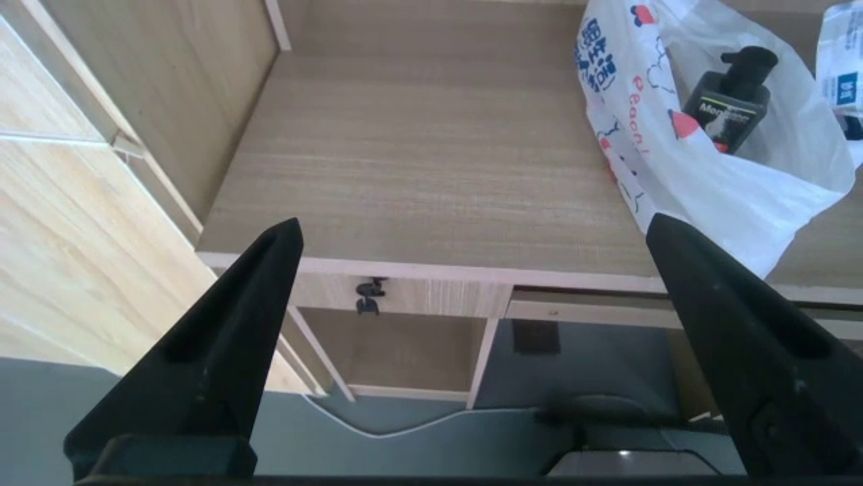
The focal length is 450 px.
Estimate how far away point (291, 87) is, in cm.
54.5
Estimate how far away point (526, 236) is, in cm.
42.4
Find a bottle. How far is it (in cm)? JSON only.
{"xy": [730, 100], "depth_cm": 39.5}
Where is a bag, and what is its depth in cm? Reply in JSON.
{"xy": [745, 200], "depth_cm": 33.9}
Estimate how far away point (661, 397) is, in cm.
100.8
